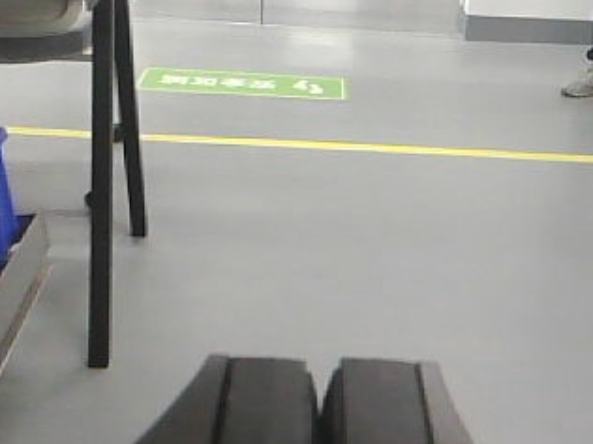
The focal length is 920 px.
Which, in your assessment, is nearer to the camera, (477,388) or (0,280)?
(0,280)

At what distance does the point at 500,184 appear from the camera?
2.604 meters

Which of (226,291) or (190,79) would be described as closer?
(226,291)

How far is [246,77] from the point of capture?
3.414 metres

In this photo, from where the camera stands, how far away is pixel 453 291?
2030 mm

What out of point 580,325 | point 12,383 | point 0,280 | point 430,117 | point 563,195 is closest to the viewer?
point 0,280

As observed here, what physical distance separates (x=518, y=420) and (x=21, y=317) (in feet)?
2.825

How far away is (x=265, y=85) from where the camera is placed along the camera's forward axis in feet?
10.996

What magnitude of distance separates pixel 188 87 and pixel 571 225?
1500mm

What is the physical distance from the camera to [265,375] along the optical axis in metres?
0.114

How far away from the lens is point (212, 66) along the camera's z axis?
352.4 centimetres

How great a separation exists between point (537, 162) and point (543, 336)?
1.007m

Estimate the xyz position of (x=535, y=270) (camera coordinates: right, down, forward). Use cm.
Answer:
(55.2, 11.2, 213.3)

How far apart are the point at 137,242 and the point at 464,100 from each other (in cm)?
156.2

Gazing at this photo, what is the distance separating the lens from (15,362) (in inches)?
67.83

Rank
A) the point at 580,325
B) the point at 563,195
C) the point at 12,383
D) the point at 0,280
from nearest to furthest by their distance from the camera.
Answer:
the point at 0,280
the point at 12,383
the point at 580,325
the point at 563,195

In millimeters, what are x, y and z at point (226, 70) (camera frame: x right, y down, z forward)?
(-264, -577, 3505)

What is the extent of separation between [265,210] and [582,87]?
1577 millimetres

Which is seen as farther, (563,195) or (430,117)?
(430,117)

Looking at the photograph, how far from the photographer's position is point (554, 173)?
2.699 m

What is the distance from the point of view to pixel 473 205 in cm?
245.7

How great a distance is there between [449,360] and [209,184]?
0.965 m

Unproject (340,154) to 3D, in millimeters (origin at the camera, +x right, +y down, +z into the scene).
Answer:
(133, -202, 2748)
